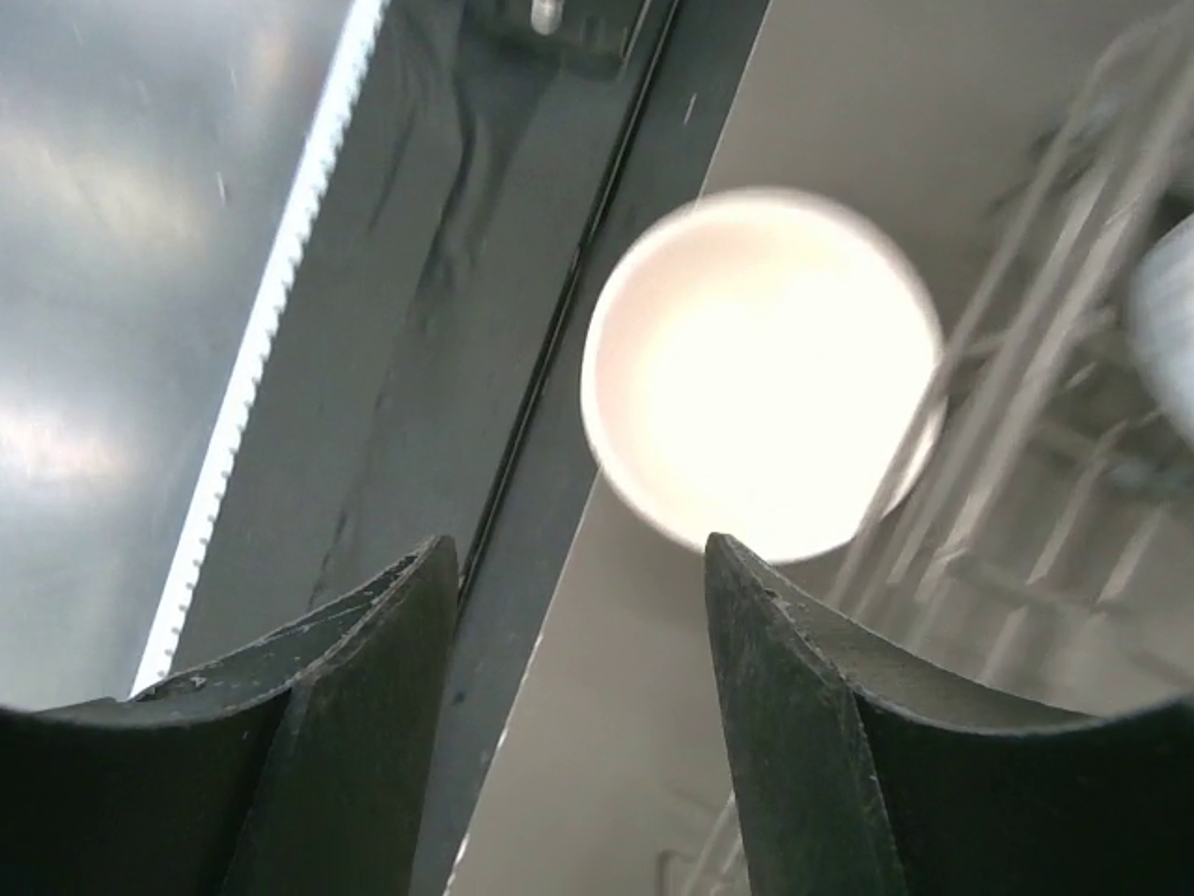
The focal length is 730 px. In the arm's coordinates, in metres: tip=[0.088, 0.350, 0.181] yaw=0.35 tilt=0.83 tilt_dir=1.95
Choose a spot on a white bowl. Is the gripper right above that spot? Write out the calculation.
White bowl: pixel (765, 344)
Spot straight below the gripper: (598, 485)
Gap right in the image ~ 0.062 m
Gap up in the image ~ 0.056 m
Image right, in the arm's axes = (cos(yaw), sin(yaw)) = (cos(0.35), sin(0.35)) = (0.939, 0.343)
Image up, in the arm's axes = (-sin(yaw), cos(yaw)) = (-0.343, 0.939)
Move = gap right * image right + gap up * image up = 0.062 * (0.939, 0.343) + 0.056 * (-0.343, 0.939) = (0.039, 0.074) m
Target = tip + move = (0.088, 0.350) + (0.039, 0.074) = (0.127, 0.424) m
Distance to move = sqrt(0.039**2 + 0.074**2) = 0.084 m
Lined up (within 0.02 m)? 0.084 >= 0.02, so no
